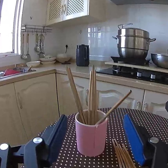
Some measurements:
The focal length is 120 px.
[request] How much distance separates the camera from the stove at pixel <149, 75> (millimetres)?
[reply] 769 millimetres.
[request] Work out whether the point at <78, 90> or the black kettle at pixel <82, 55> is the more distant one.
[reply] The black kettle at pixel <82, 55>.
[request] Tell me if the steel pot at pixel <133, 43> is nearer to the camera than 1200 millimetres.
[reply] Yep.
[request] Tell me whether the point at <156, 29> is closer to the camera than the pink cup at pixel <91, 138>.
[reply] Nope.
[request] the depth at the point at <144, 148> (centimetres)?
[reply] 6.6 centimetres.
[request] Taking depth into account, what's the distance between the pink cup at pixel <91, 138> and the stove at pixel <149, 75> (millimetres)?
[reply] 697 millimetres.
